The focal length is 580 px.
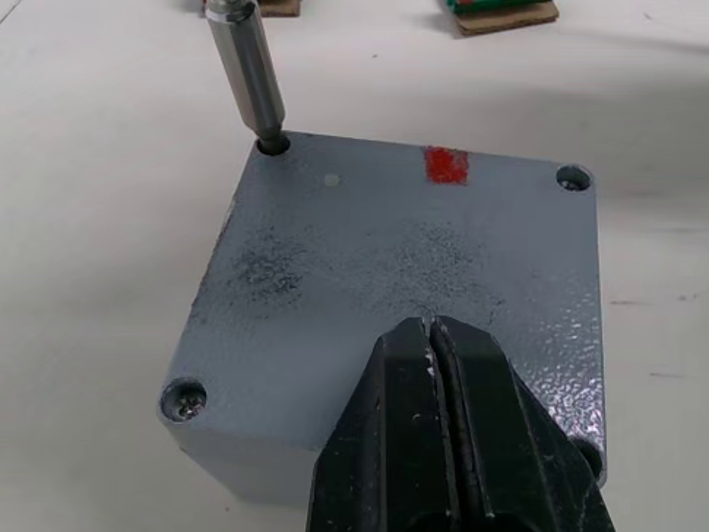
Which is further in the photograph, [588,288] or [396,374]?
[588,288]

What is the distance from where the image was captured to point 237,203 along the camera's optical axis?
0.116m

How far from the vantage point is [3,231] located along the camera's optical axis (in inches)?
7.20

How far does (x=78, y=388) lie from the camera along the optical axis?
152mm

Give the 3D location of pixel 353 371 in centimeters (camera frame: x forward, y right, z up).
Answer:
(9.6, 0.0, -1.8)

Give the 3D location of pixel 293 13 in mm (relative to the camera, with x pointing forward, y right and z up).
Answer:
(238, -25, 102)

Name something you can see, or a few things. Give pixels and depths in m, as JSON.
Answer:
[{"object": "lid", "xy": [402, 271], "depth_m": 0.107}]

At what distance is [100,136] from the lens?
0.670 feet

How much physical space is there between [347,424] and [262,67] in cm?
6.9

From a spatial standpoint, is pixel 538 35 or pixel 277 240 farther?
pixel 538 35

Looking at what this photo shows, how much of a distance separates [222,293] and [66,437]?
2.89 inches

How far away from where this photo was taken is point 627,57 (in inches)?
8.71

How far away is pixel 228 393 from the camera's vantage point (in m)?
0.094

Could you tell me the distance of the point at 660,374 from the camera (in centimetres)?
14.8

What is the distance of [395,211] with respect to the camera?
115 millimetres

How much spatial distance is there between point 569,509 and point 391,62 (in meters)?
0.195

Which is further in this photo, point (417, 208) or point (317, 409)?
point (417, 208)

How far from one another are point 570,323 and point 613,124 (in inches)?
5.00
